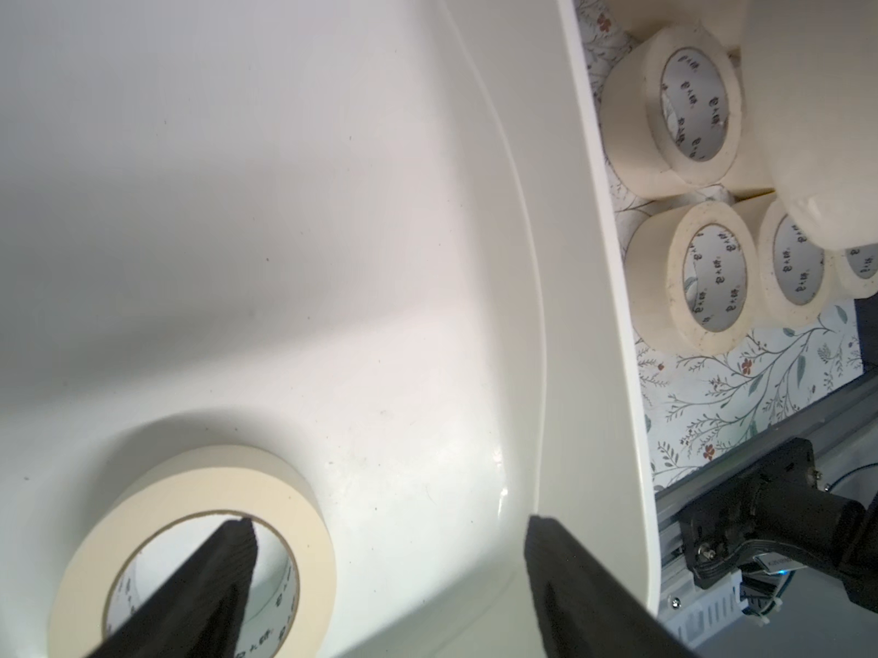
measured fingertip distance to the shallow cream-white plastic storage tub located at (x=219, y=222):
171 mm
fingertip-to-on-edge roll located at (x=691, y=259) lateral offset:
Right by 250 mm
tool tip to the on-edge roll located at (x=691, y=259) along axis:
231 mm
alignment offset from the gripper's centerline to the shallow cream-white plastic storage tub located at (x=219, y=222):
Left by 89 mm / up by 46 mm
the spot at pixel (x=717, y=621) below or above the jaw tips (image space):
Below
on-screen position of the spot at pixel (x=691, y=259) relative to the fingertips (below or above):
Above
